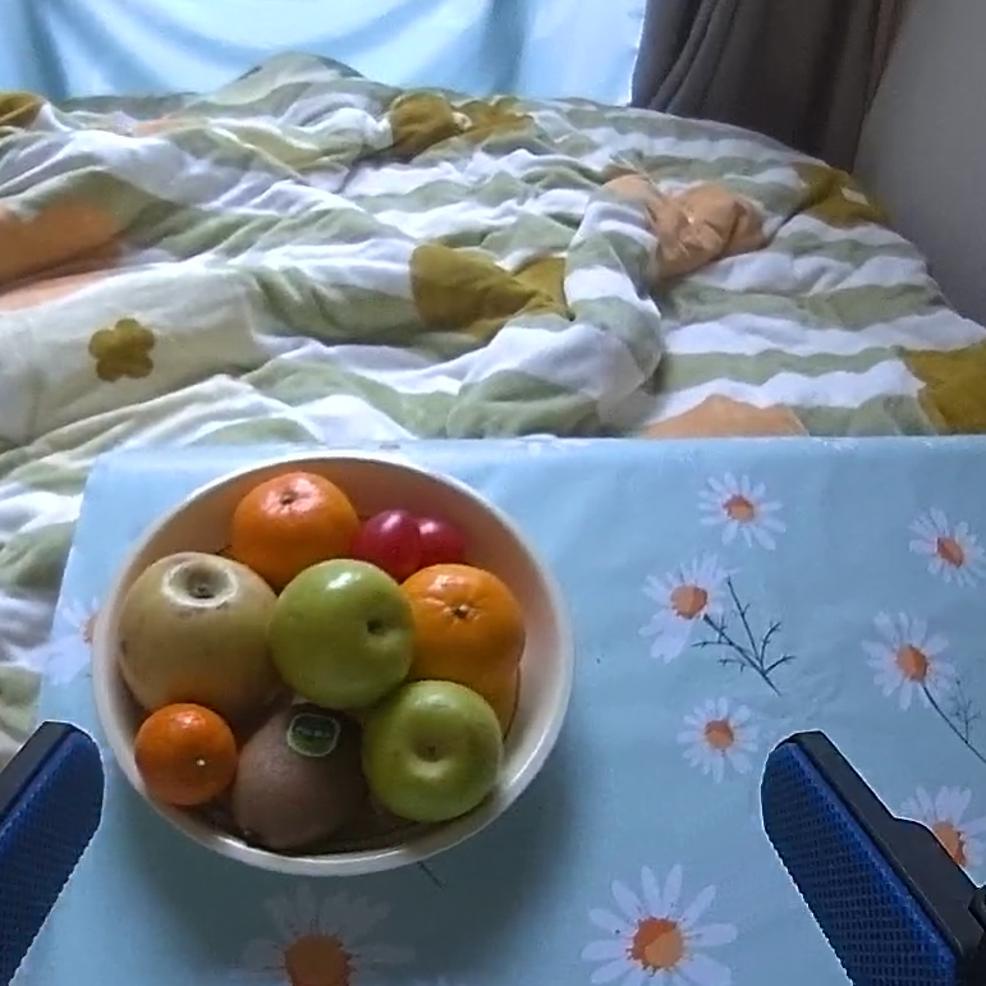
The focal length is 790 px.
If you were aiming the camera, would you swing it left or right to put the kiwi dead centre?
left
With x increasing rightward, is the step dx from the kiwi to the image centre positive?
yes
